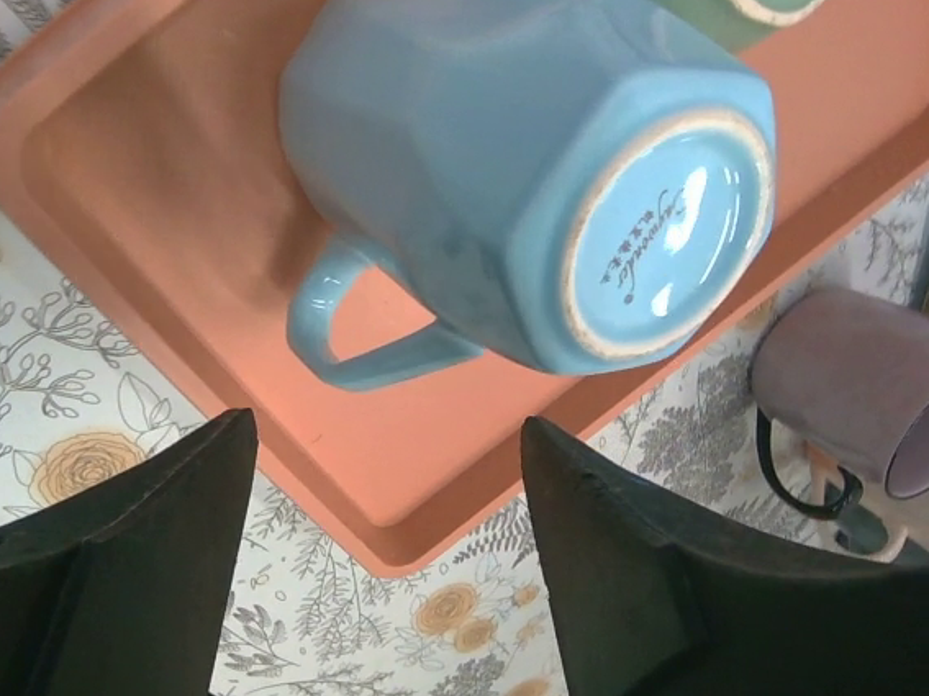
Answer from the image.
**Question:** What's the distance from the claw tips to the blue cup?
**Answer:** 75 mm

